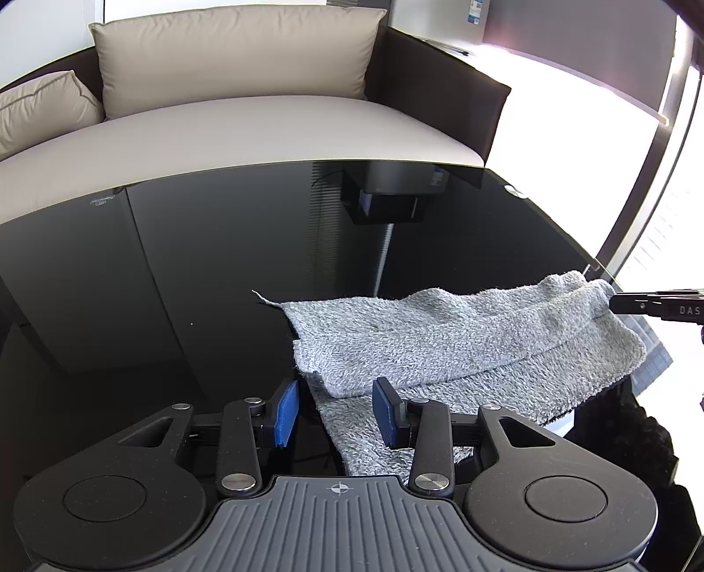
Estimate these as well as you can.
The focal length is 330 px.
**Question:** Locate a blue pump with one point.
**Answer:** This photo doesn't show any blue pump.

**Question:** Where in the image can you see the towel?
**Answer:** [440, 335]

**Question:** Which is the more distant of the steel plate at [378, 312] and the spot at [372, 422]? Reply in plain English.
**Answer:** I don't see any steel plate in this image.

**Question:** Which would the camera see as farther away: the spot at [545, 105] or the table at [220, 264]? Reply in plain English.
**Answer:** The spot at [545, 105] is the more distant one.

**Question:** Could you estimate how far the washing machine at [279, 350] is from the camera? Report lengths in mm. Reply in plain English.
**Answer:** This image doesn't seem to have a washing machine in it.

